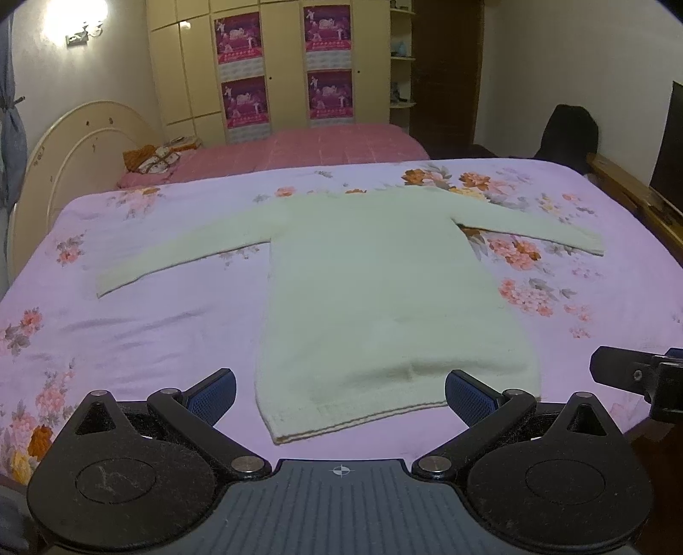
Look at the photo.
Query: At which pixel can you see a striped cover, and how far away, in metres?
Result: This photo doesn't show any striped cover.
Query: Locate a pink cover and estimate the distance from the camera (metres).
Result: x=307, y=150, 1.745m
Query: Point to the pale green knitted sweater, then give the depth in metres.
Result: x=384, y=290, 0.485m
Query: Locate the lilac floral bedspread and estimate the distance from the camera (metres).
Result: x=128, y=342, 0.415m
